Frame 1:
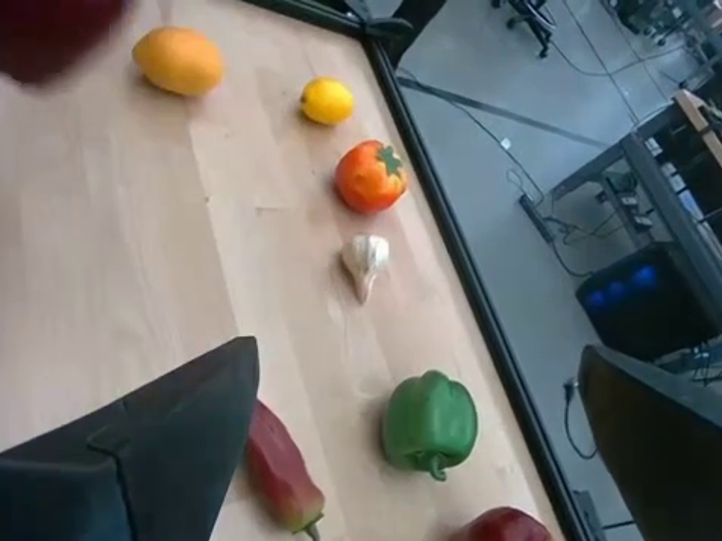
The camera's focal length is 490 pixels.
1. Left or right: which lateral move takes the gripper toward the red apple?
Left.
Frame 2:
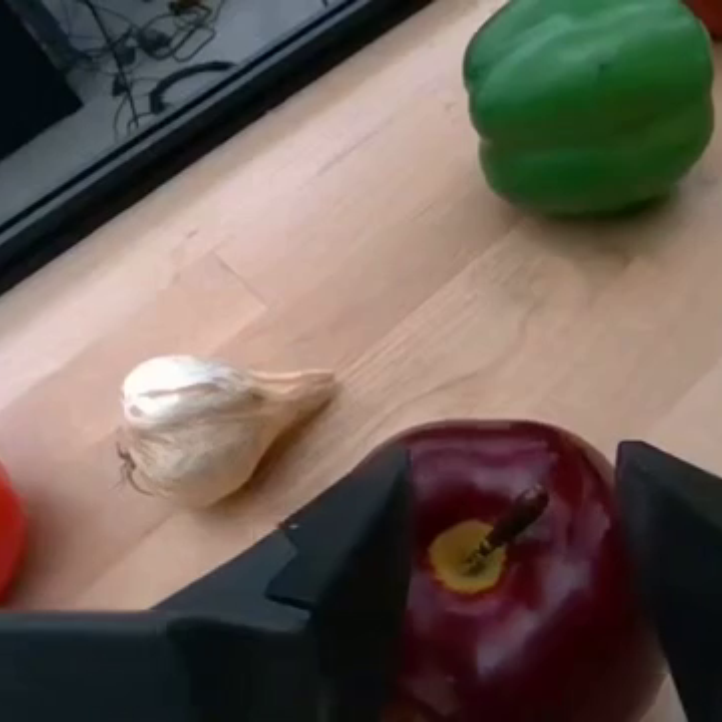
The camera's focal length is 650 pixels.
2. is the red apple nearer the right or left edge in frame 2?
Right.
